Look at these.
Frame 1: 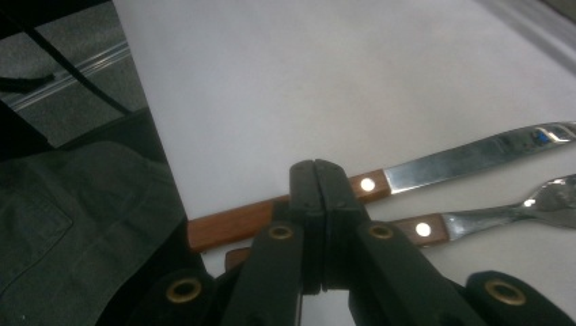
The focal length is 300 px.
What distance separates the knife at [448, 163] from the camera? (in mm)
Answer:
143mm
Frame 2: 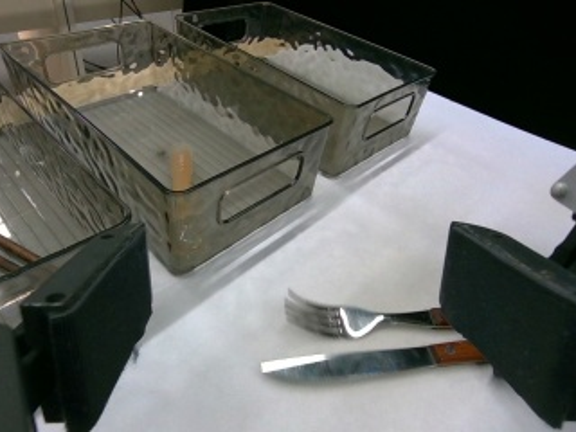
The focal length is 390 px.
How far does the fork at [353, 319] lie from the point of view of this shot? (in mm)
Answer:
264mm
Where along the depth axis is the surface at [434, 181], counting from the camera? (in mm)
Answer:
402mm
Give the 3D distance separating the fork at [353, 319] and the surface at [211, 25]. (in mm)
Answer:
399mm
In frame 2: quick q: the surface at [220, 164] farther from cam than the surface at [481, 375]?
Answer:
yes
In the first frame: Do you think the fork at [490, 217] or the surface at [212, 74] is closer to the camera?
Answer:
the fork at [490, 217]
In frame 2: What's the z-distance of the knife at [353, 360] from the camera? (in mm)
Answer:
241mm
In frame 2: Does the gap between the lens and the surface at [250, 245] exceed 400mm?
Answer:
no
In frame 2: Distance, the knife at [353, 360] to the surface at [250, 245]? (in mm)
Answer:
111mm
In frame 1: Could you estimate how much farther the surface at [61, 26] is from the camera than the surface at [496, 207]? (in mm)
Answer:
1111mm
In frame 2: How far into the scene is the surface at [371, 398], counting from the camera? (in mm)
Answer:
226mm
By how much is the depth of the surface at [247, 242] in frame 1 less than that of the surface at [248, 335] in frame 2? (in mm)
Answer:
100mm
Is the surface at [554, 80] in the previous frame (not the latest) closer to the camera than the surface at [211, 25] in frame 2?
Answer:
yes
